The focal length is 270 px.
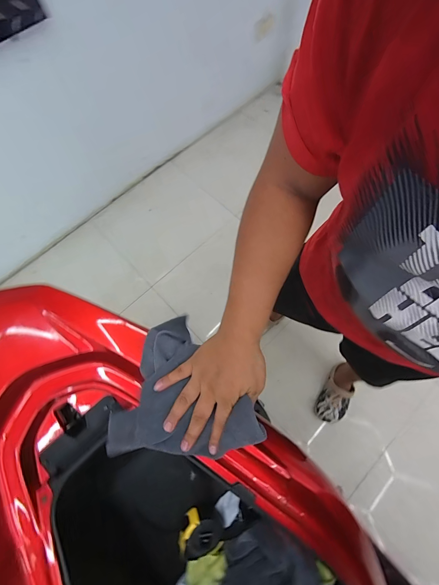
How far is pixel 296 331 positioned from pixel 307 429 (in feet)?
1.280

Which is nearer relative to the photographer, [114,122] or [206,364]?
[206,364]

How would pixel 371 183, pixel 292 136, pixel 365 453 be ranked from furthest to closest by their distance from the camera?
pixel 365 453 → pixel 292 136 → pixel 371 183

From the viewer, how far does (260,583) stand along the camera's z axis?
48.8 centimetres

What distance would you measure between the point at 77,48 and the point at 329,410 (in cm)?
160.1

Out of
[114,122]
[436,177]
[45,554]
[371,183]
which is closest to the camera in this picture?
[436,177]

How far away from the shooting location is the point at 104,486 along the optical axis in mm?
481

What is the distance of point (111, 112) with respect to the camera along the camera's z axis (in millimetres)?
1238

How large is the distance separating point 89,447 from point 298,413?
918 mm

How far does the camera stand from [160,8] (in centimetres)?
93.4

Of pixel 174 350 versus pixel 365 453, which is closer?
pixel 174 350

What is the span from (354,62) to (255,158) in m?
1.680

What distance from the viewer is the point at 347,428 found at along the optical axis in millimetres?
1078

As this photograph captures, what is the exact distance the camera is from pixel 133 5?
2.816 ft

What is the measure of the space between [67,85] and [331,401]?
1599 millimetres

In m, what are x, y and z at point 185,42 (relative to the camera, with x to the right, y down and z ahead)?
(-0.151, -1.088, 1.150)

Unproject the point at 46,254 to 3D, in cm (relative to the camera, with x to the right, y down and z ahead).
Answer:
(-89.0, -19.6, 137.2)

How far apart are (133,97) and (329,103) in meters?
1.387

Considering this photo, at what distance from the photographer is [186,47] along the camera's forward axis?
3.860 ft

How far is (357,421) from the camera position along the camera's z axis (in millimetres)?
1074

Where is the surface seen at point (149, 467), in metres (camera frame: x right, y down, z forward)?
(-0.133, 0.331, 0.517)

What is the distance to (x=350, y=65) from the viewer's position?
0.170 meters
